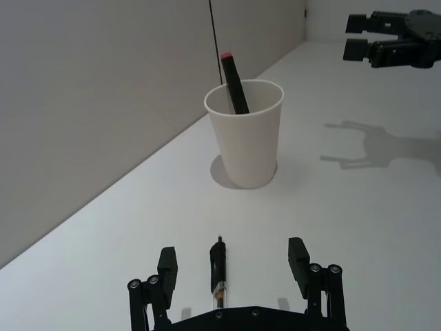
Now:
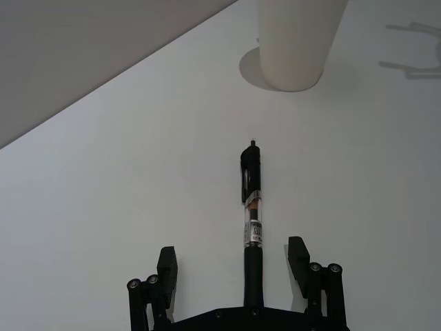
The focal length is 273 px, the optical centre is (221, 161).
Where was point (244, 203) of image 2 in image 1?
[212, 292]
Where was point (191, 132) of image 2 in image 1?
[170, 232]
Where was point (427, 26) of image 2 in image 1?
[356, 123]
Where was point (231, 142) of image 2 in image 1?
[203, 238]
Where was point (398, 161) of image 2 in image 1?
[337, 242]
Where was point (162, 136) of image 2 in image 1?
[146, 238]
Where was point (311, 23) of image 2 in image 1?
[254, 143]
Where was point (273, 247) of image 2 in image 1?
out of view
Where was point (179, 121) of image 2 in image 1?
[161, 223]
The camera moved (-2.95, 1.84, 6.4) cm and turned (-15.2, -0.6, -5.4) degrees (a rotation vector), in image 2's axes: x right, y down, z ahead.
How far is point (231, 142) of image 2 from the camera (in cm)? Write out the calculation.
Match in image 1: (203, 238)
Lens distortion: small
Without the rotation = (203, 238) rotated by (15.2, 0.6, 5.4) degrees = (203, 162)
Disparity in x = 203 - 231 = -28 px
Pixels from centre = 203 - 221 = -18 px
Depth = (focal length * move right - pixels from centre * move ahead) / disparity = (273 * (-2.95) - (-18) * 6.4) / (-28) = (-805.35 - (-115.2)) / (-28) = -690.15 / (-28) = 24.6 cm
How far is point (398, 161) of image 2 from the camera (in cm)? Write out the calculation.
Match in image 1: (337, 242)
Lens distortion: small
Without the rotation = (337, 242) rotated by (15.2, 0.6, 5.4) degrees = (330, 178)
Disparity in x = 330 - 398 = -68 px
Pixels from centre = 330 - 221 = 109 px
Depth = (focal length * move right - pixels from centre * move ahead) / disparity = (273 * (-2.95) - 109 * 6.4) / (-68) = (-805.35 - 697.6) / (-68) = -1502.95 / (-68) = 22.1 cm
